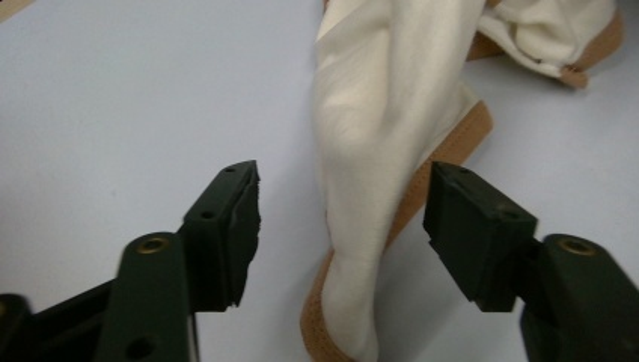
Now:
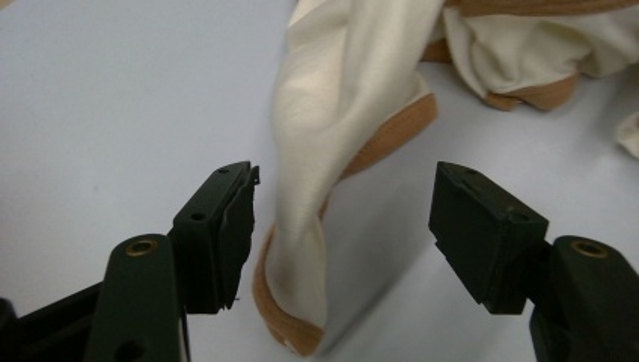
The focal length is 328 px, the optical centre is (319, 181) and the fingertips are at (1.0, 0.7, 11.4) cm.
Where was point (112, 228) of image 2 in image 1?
[129, 232]
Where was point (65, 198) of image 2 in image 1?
[81, 200]
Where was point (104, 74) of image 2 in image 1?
[122, 75]
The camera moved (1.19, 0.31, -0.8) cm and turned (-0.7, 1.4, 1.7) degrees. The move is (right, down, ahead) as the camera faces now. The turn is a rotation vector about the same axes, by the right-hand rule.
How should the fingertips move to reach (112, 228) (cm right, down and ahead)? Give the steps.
In image 1: (129, 232)
Lens distortion: small
Without the rotation = (129, 232) rotated by (0.7, -1.4, -1.7) degrees = (120, 234)
Shift in x = 120 − 112 = 8 px, too small to triangulate
Depth by eye ≈ 16.1 cm
Right of the camera = (x − centre x) × depth ÷ focal length = (112 − 319) × 16.1 ÷ 328 = -10.2 cm
Down from the camera = (y − centre y) × depth ÷ focal length = (228 − 181) × 16.1 ÷ 328 = 2.3 cm
From the fingertips = (right, down, depth) − fingertips = (-10.2, 2.3, 16.1) − (1.0, 0.7, 11.4) = (-11.2, 1.6, 4.7) cm
Between the fingers? no
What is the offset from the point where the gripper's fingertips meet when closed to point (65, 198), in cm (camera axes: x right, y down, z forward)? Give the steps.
In image 1: (81, 200)
Lens distortion: small
Without the rotation = (81, 200) rotated by (0.7, -1.4, -1.7) degrees = (69, 204)
Shift in y = 204 − 198 = 6 px, too small to triangulate
Depth by eye ≈ 17.4 cm
Right of the camera = (x − centre x) × depth ÷ focal length = (65 − 319) × 17.4 ÷ 328 = -13.5 cm
Down from the camera = (y − centre y) × depth ÷ focal length = (198 − 181) × 17.4 ÷ 328 = 0.9 cm
From the fingertips = (right, down, depth) − fingertips = (-13.5, 0.9, 17.4) − (1.0, 0.7, 11.4) = (-14.5, 0.2, 6.0) cm
Between the fingers? no
